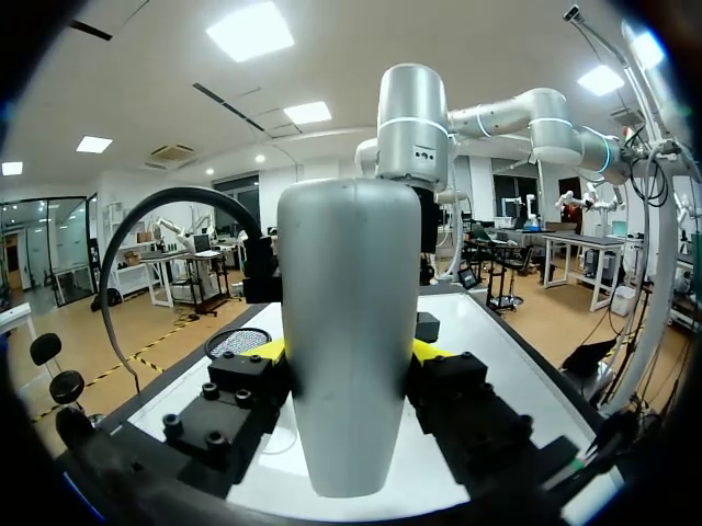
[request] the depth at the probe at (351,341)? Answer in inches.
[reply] I'd estimate 2.9 in.
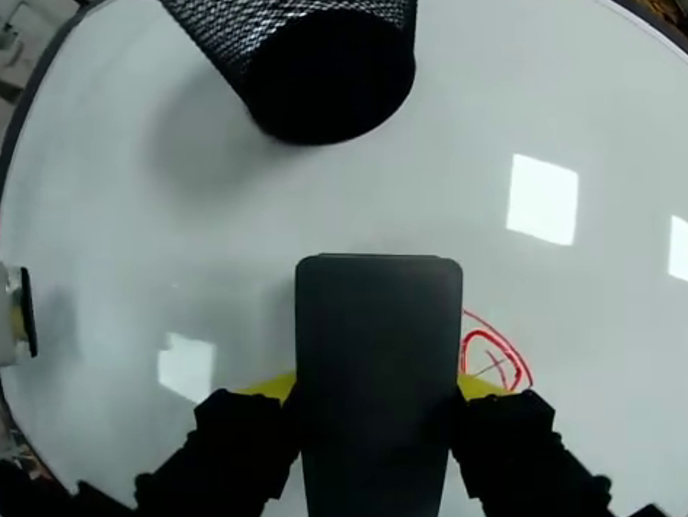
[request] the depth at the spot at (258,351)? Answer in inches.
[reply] I'd estimate 4.9 in.
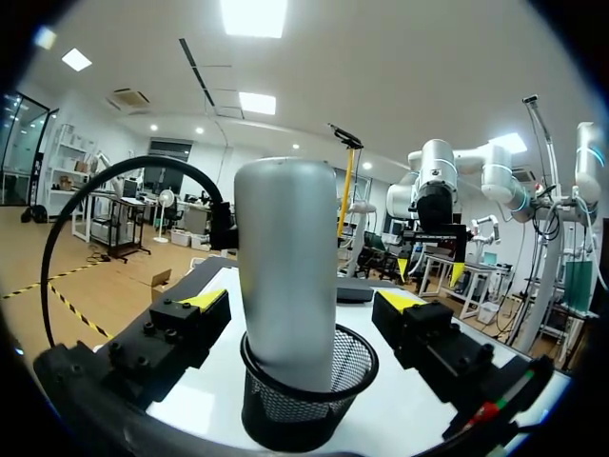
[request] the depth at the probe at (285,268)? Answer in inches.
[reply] I'd estimate 3.2 in.
